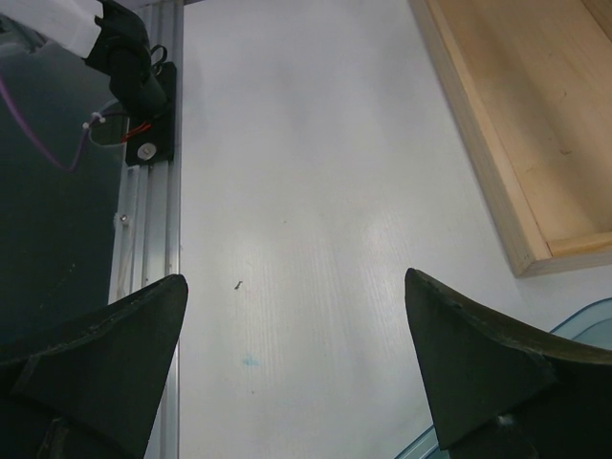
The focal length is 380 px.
Operator: Is pixel [37, 286] further away from the camera than pixel [360, 28]? (yes/no)
Robot: No.
Operator: Is pixel [406, 118] further away from the camera than pixel [571, 247]? (yes/no)
Robot: Yes.
Operator: Is pixel [575, 209] further away from the camera than pixel [586, 253]? (yes/no)
Robot: Yes.
